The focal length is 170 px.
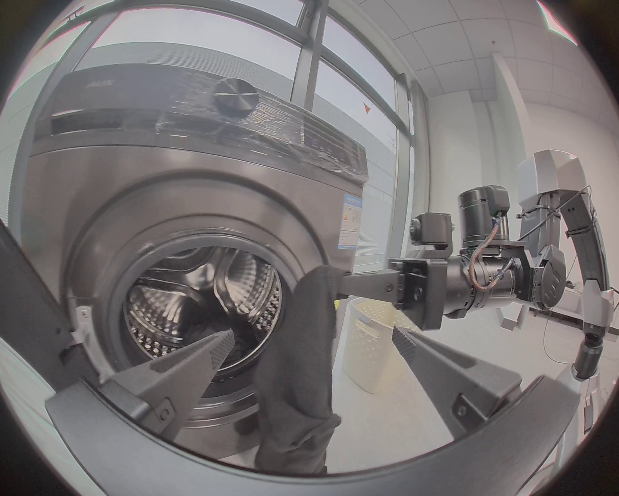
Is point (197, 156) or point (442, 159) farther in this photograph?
point (442, 159)

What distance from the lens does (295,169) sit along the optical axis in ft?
0.768

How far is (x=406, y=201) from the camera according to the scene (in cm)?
172.1

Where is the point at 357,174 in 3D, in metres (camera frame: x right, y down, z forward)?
(0.096, -0.145, 0.311)

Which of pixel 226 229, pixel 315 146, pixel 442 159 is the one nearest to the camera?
pixel 226 229

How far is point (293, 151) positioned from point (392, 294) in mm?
220

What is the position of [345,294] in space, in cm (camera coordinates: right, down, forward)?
(3.2, 4.2, 14.4)

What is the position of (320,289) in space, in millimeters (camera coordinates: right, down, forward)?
(10, 36, 140)

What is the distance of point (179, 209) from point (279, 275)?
0.559ft

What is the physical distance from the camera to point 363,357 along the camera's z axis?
1.834 ft

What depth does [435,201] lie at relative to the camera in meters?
1.819

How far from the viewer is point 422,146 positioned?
1.706 metres

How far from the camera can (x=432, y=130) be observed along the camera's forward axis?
1.718m

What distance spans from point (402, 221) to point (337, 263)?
1.773 meters

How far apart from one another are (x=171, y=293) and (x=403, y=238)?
2.026 m

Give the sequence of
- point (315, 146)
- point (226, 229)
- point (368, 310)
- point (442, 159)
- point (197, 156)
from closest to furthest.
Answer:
point (197, 156)
point (226, 229)
point (315, 146)
point (368, 310)
point (442, 159)

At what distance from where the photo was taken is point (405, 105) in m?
1.639

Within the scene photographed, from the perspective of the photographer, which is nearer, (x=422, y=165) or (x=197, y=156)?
(x=197, y=156)

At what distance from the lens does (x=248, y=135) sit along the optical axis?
0.585ft

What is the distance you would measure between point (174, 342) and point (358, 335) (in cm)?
63.8

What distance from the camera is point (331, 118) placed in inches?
40.99

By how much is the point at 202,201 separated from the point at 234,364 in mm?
348

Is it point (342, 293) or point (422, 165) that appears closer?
point (342, 293)
